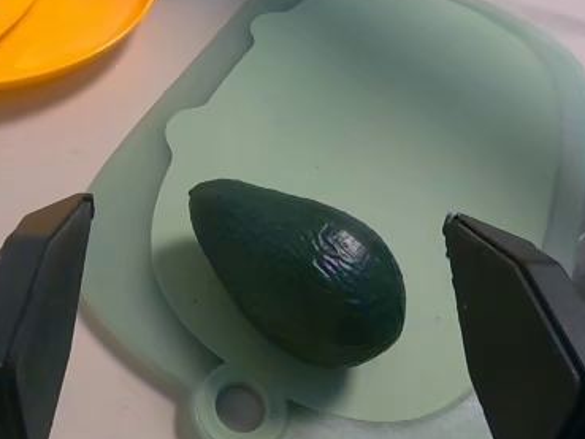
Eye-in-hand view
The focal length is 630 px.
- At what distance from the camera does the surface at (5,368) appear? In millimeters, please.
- 76 millimeters
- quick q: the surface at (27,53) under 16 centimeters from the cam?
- nope
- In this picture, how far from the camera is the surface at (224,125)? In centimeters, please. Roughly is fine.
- 32 centimeters
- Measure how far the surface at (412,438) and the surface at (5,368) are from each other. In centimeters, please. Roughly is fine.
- 20 centimeters
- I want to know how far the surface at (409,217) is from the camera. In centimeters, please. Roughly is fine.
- 31 centimeters
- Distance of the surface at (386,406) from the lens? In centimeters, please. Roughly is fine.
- 25 centimeters
